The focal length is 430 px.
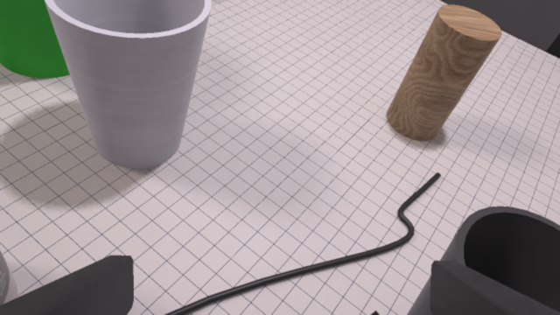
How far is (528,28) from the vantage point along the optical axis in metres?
1.543

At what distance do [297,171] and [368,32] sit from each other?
7.96 inches

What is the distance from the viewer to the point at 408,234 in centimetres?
24.4

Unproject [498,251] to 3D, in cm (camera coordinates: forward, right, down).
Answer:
(18.3, 9.4, 4.0)

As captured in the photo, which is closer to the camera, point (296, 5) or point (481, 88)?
point (481, 88)

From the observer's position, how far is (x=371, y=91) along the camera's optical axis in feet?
1.112

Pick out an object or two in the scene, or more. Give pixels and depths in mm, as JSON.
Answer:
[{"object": "cup", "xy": [132, 71], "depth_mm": 182}, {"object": "cylinder", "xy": [442, 71], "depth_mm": 267}]

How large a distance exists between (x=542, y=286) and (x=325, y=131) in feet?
0.515

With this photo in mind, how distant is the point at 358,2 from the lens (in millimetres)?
444

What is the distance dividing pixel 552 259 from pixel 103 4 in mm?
238

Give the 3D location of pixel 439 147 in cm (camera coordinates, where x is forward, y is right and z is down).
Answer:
(30.8, 11.5, -0.7)

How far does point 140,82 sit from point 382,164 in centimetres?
16.6

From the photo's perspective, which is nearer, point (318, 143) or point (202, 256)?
point (202, 256)

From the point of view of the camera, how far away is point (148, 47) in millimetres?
175

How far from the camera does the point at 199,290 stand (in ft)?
0.654

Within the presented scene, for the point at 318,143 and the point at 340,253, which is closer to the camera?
the point at 340,253

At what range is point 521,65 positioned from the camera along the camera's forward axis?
1.388 ft

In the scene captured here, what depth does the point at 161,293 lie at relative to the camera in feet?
0.640
